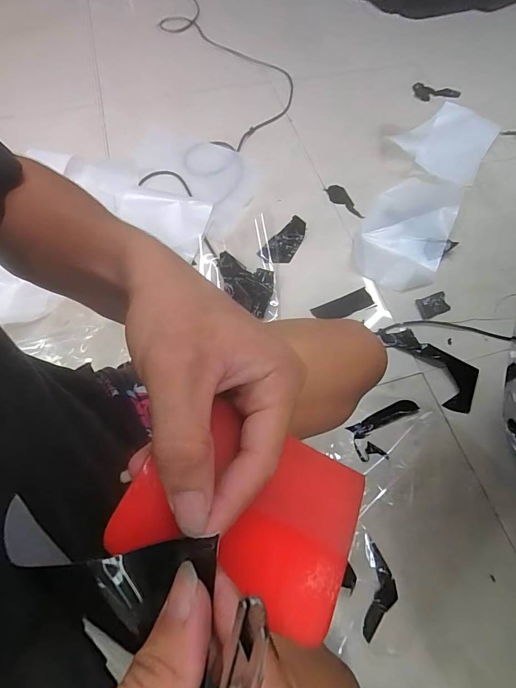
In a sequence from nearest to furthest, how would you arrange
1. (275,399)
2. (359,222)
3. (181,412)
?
(181,412) < (275,399) < (359,222)

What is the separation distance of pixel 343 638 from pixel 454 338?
628mm

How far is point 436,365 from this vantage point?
82.8 centimetres

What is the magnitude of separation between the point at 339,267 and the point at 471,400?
0.44 metres

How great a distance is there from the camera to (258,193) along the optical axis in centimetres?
108.4

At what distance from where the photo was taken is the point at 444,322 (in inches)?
34.83

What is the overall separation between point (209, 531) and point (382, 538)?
2.072ft

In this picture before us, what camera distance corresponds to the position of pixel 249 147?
1.21 metres

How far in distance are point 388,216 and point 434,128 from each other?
15.83 inches

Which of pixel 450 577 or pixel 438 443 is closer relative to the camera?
pixel 450 577

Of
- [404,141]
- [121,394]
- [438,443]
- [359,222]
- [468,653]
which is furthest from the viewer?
[404,141]

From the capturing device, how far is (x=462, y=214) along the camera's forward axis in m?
1.03

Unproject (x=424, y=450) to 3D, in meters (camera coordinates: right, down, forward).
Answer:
(0.333, 0.210, 0.753)

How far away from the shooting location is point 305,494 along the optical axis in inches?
7.15

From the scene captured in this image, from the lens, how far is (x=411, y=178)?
1089mm

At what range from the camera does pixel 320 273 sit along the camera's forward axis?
960 mm

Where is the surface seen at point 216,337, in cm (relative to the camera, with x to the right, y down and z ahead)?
(-1.8, -0.3, 16.5)

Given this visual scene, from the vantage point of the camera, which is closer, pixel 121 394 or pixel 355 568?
pixel 121 394

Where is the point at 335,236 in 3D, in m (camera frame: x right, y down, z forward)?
(0.214, -0.295, 1.011)

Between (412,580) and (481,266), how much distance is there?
0.77 metres

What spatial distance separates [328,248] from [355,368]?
1.865 ft

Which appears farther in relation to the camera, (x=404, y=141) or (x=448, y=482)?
(x=404, y=141)

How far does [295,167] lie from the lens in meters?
1.16
